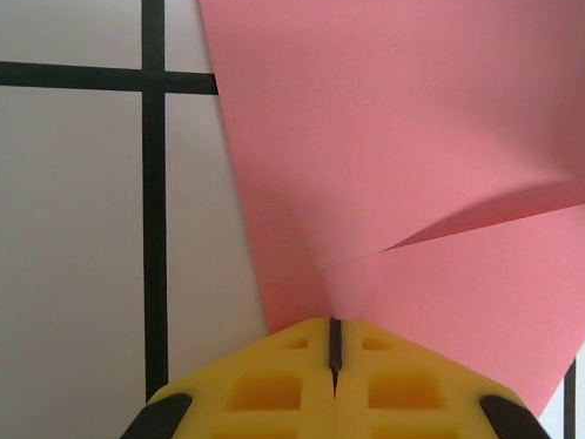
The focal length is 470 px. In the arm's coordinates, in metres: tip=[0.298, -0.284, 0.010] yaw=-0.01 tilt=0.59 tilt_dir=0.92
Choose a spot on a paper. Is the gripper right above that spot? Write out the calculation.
Paper: pixel (437, 121)
Going straight down, the gripper lands at: (330, 338)
Error right in the picture ≈ 0.026 m
Error up in the picture ≈ 0.046 m
Picture right, in the arm's axes = (cos(yaw), sin(yaw)) = (cos(-0.01), sin(-0.01)) = (1.000, -0.010)
Picture up, in the arm's axes = (-sin(yaw), cos(yaw)) = (0.010, 1.000)
Move = error right · picture right + error up · picture up = 0.026 · (1.000, -0.010) + 0.046 · (0.010, 1.000) = (0.026, 0.046) m
New position = tip + move = (0.298, -0.284) + (0.026, 0.046) = (0.324, -0.238) m
Distance to move = √(0.026² + 0.046²) = 0.053 m
Lined up (within 0.02 m)? 0.053 ≥ 0.02, so no
